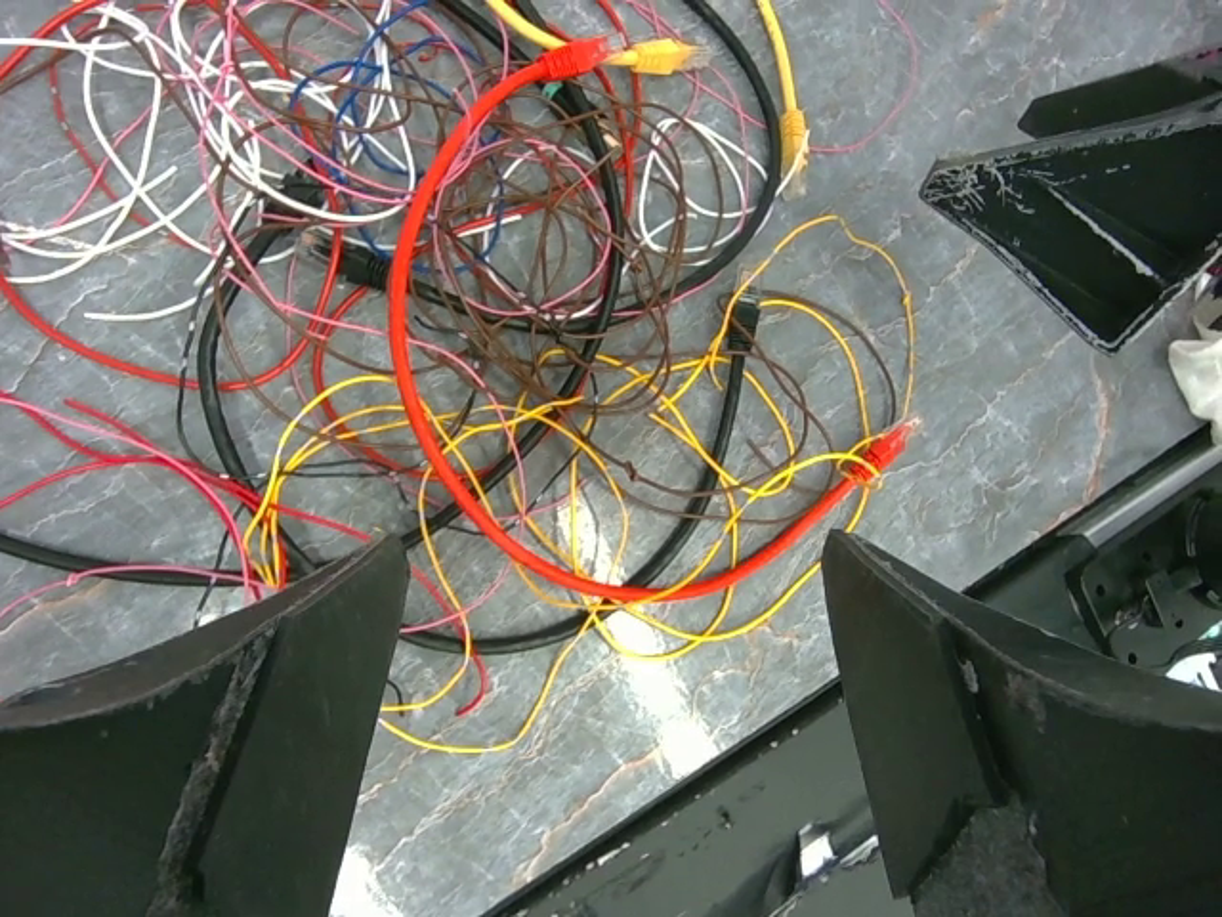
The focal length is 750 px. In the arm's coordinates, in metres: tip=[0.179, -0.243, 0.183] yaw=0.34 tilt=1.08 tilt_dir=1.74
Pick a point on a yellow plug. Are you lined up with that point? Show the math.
Yellow plug: pixel (795, 132)
Going straight down, the gripper lands at: (496, 576)
Error right in the picture ~ 0.139 m
Error up in the picture ~ 0.216 m
Picture right, in the arm's axes = (cos(yaw), sin(yaw)) = (cos(0.34), sin(0.34)) = (0.943, 0.333)
Picture up, in the arm's axes = (-sin(yaw), cos(yaw)) = (-0.333, 0.943)
Move = error right * picture right + error up * picture up = 0.139 * (0.943, 0.333) + 0.216 * (-0.333, 0.943) = (0.059, 0.250) m
New position = tip + move = (0.179, -0.243) + (0.059, 0.250) = (0.238, 0.007) m
Distance to move = sqrt(0.059**2 + 0.250**2) = 0.257 m
Lined up (within 0.02 m)? 0.257 >= 0.02, so no
